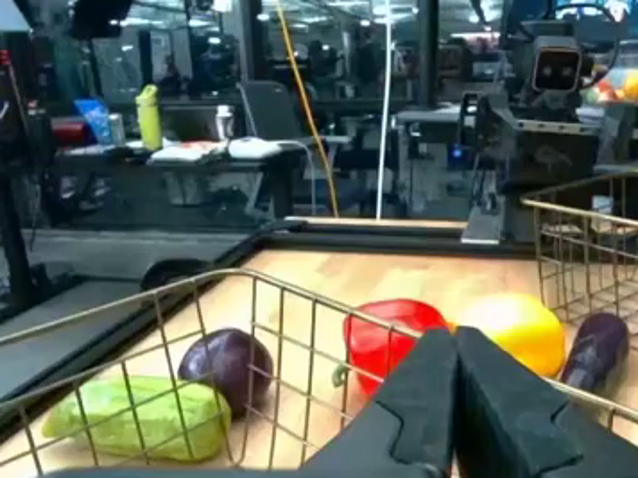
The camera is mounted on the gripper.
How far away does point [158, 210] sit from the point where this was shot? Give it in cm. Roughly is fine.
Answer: The estimated depth of point [158, 210] from the camera is 372 centimetres.
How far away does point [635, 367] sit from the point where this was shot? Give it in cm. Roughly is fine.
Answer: The estimated depth of point [635, 367] from the camera is 46 centimetres.
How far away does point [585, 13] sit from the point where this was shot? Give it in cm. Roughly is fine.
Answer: The estimated depth of point [585, 13] from the camera is 107 centimetres.
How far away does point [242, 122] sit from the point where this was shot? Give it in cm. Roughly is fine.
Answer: The estimated depth of point [242, 122] from the camera is 251 centimetres.
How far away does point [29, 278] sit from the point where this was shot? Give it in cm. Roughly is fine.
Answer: The estimated depth of point [29, 278] from the camera is 281 centimetres.
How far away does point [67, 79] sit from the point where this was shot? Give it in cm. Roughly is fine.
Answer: The estimated depth of point [67, 79] from the camera is 371 centimetres.
